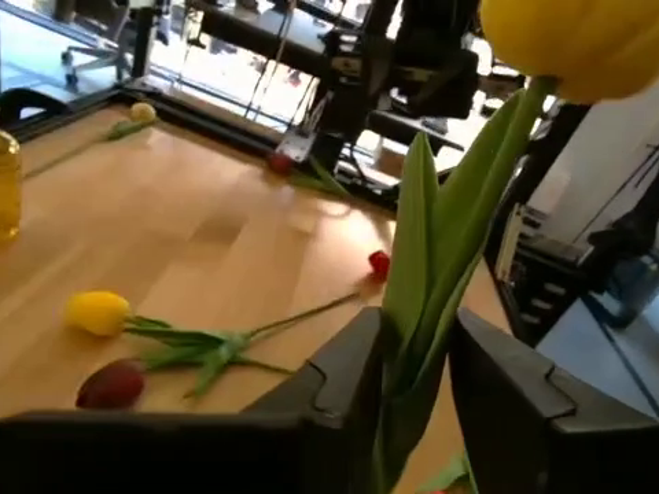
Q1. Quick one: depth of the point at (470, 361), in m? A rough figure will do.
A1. 0.08 meters

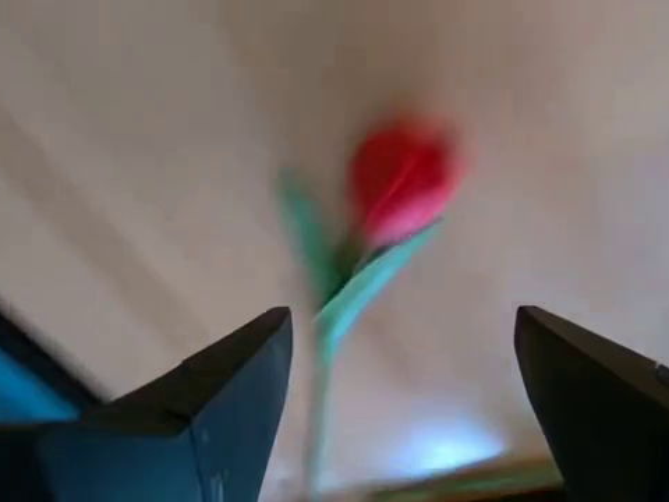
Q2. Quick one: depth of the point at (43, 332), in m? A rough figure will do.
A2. 0.25 meters

